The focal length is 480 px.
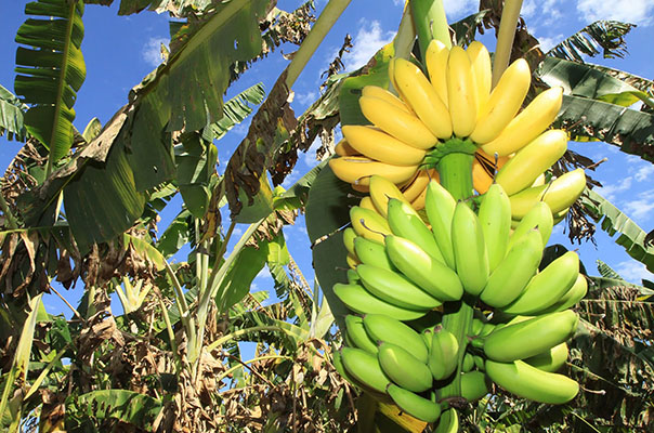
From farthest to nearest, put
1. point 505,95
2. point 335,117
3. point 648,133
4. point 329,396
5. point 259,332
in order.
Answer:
point 259,332
point 329,396
point 648,133
point 335,117
point 505,95

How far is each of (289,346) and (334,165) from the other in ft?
11.7

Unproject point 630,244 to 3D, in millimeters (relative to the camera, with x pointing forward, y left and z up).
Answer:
(4527, -2879, -262)

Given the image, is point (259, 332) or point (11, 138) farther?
point (259, 332)

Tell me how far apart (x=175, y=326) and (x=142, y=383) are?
1653 millimetres

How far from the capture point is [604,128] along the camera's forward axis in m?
3.17

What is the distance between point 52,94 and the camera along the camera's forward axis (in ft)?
8.66

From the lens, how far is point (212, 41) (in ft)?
6.19

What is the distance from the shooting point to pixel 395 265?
3.11ft

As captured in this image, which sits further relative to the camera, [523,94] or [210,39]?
[210,39]

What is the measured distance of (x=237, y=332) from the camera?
3.86 m

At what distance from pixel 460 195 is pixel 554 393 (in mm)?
425

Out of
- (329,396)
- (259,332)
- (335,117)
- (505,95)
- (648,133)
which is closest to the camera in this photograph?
(505,95)

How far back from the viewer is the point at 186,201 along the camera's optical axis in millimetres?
3244

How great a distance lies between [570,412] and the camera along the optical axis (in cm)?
480

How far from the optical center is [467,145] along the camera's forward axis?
1.10 m

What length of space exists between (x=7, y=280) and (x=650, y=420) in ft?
16.6

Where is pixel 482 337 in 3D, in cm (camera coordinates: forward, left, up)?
(94, -31, -24)

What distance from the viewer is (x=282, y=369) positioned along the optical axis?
4.87 m

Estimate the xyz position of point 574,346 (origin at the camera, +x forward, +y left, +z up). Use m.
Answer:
(4.56, -2.36, -1.25)

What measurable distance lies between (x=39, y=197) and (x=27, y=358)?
127 centimetres

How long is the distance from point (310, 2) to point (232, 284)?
10.9 ft

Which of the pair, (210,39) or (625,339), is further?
(625,339)
